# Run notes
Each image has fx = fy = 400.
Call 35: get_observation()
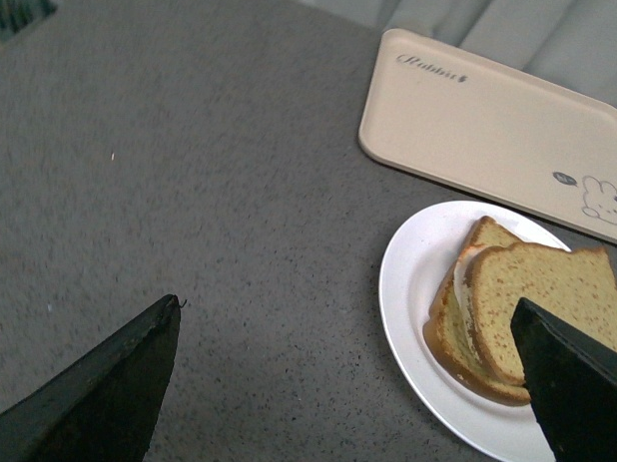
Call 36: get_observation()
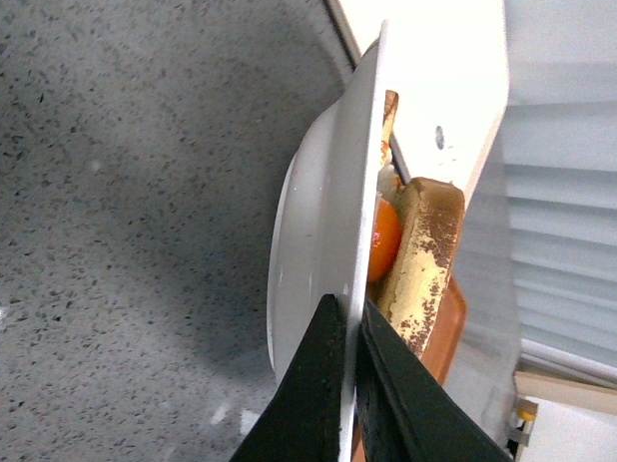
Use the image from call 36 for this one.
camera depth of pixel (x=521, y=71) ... 51.3 cm.
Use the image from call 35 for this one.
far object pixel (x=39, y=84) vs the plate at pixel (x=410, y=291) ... Pixel (x=39, y=84).
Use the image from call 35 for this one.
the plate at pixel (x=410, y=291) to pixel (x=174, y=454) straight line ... 21.1 cm.
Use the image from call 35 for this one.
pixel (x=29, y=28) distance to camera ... 43.1 cm.
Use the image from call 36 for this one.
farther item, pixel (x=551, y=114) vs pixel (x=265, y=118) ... Pixel (x=551, y=114).
